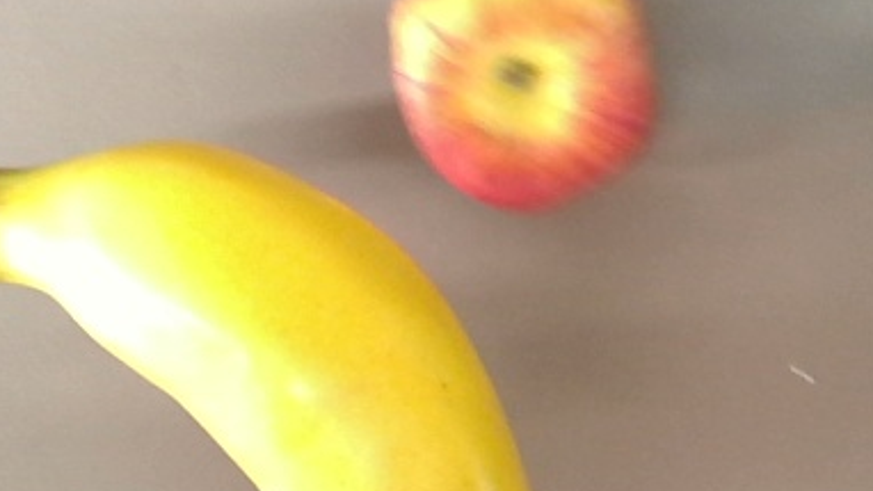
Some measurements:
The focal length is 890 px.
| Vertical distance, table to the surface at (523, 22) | 5.3 centimetres |
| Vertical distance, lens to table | 28.2 centimetres |
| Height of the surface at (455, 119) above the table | 5.6 centimetres |
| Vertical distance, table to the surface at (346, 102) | 0.0 centimetres |
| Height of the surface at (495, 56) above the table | 5.4 centimetres |
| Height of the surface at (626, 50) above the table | 5.1 centimetres |
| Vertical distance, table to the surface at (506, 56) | 5.4 centimetres |
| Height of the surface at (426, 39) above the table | 5.4 centimetres |
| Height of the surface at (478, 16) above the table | 5.4 centimetres |
